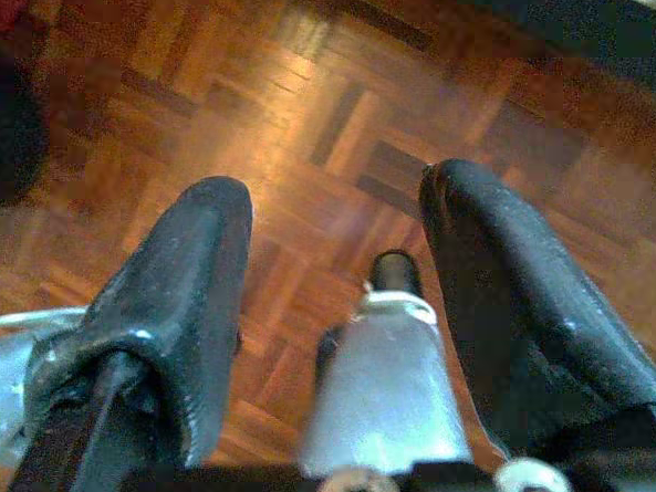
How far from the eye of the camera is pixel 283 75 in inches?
24.76

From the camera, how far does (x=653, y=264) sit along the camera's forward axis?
0.641m

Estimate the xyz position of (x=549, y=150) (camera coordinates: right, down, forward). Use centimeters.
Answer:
(31.4, -13.5, 62.1)

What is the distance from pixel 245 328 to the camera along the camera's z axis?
2.261ft

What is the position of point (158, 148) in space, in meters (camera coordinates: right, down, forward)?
(-0.255, -0.146, 0.663)

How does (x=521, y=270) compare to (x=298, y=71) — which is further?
(x=298, y=71)

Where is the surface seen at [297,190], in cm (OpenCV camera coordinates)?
(-4.7, -8.1, 65.0)

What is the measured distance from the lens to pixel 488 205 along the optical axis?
0.232ft

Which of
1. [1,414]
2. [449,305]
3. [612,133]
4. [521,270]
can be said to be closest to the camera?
[521,270]

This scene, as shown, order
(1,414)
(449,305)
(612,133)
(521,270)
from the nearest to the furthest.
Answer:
(521,270), (449,305), (1,414), (612,133)

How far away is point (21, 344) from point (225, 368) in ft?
1.194

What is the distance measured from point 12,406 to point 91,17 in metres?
0.575

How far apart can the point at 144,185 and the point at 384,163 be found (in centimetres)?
36.6

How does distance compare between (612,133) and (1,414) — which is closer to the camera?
(1,414)

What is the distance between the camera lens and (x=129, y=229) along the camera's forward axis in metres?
0.690

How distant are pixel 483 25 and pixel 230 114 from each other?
14.71 inches

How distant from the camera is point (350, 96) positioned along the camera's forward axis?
0.625 meters

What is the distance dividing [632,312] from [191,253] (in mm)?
768

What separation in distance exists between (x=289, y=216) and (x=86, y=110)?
348mm

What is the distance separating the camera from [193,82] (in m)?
0.644

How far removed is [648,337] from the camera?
2.171ft

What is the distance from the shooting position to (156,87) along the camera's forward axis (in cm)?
64.9
